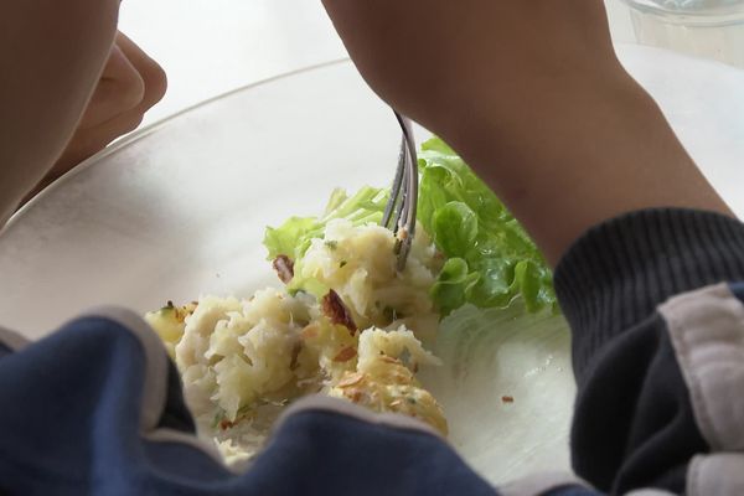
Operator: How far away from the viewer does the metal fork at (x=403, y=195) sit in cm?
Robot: 55.9 centimeters
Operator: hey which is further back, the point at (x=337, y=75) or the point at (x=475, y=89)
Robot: the point at (x=337, y=75)
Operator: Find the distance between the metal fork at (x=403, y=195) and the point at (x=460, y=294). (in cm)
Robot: 4.4 centimeters
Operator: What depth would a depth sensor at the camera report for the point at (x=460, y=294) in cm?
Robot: 54.3 centimeters
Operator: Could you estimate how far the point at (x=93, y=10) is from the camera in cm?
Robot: 40.1 centimeters
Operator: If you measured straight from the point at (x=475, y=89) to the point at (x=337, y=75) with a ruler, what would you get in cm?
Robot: 18.3 centimeters
